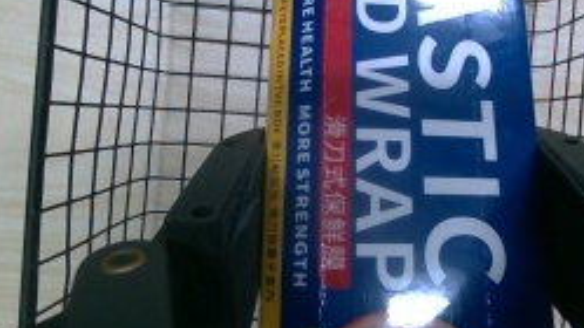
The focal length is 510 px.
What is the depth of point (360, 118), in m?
0.082
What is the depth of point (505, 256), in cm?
7.9
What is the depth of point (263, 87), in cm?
19.3
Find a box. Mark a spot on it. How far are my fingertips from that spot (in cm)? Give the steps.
Where the fingertips would meet: pixel (390, 167), depth ≈ 11.4 cm
Box: pixel (406, 324), depth ≈ 7.4 cm
Ahead = object depth − fingertip depth = 7.4 − 11.4 = -4.0 cm
Right of the fingertips ≈ -0.1 cm
Down from the fingertips ≈ 2.0 cm
Straight-line distance = √(ahead² + right² + down²) = √((-4.0)² + (-0.1)² + 2.0²) = 4.5 cm
